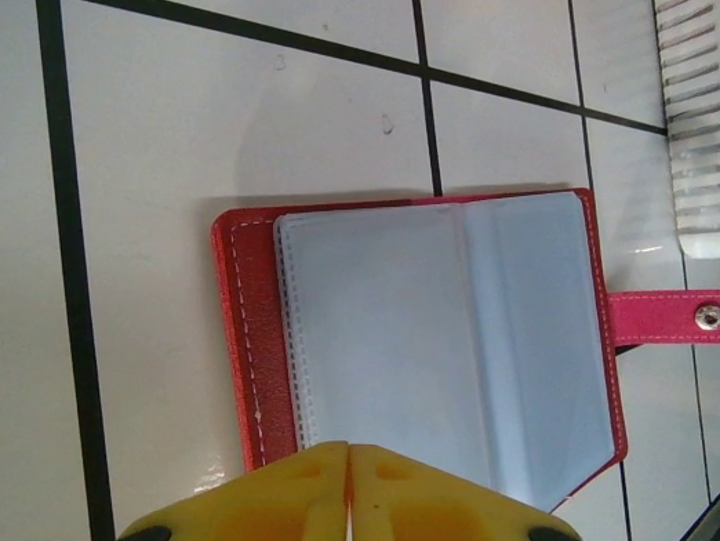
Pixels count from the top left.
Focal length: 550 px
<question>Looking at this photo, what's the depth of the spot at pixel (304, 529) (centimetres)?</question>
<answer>7.0</answer>
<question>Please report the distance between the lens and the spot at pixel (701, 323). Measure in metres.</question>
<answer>0.205</answer>
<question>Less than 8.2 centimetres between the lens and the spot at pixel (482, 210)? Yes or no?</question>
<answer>No.</answer>
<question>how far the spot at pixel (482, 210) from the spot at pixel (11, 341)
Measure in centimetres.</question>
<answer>12.3</answer>
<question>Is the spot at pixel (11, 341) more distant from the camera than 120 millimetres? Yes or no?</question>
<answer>No.</answer>
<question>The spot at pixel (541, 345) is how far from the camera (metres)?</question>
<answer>0.178</answer>
